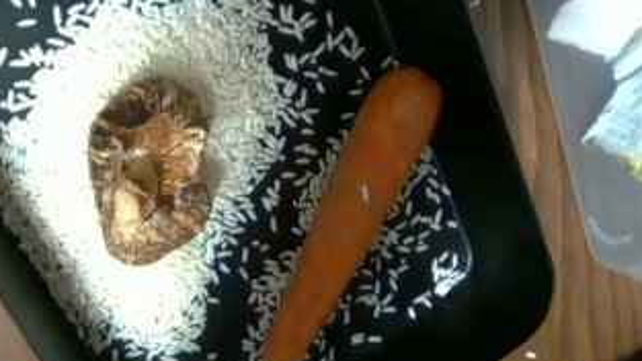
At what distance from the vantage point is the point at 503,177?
0.278 meters

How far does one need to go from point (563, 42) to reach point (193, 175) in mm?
177

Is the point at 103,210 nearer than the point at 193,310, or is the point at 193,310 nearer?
the point at 103,210

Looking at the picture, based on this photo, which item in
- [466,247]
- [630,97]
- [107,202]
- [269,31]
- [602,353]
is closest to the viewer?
[107,202]

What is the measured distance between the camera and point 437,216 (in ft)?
1.010

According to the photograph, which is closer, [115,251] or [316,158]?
[115,251]

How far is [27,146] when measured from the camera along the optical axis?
222 millimetres

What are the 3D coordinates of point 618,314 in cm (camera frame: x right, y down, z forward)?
(15.4, 7.1, 37.5)

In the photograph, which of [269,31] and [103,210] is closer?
[103,210]

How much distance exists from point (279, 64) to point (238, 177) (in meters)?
0.047

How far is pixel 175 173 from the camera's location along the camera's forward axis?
230 mm

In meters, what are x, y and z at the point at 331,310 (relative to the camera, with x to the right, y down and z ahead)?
(0.003, 0.052, 0.272)

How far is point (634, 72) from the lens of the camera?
28.0 cm

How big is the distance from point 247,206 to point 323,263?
37 mm

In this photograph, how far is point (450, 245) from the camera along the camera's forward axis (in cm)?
31.4

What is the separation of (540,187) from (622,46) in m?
0.080

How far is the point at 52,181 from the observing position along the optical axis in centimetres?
22.8

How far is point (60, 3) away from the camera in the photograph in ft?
0.717

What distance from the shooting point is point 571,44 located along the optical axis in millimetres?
304

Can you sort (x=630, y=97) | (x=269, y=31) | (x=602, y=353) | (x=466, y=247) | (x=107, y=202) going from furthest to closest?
(x=602, y=353) > (x=466, y=247) > (x=630, y=97) > (x=269, y=31) > (x=107, y=202)

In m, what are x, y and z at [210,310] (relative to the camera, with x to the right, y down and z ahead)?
(-0.045, 0.052, 0.266)

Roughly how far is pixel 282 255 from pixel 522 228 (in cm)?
9.9

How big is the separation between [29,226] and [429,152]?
168mm
